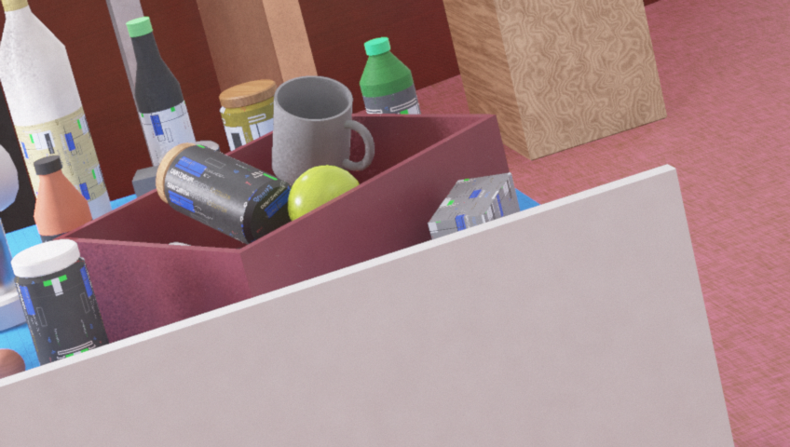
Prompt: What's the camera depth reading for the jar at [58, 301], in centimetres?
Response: 223

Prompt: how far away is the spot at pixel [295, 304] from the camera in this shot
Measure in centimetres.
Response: 200

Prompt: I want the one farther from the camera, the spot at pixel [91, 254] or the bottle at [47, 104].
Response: bottle at [47, 104]

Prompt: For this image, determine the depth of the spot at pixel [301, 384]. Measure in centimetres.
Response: 202

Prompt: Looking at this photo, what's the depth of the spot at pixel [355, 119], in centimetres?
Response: 260

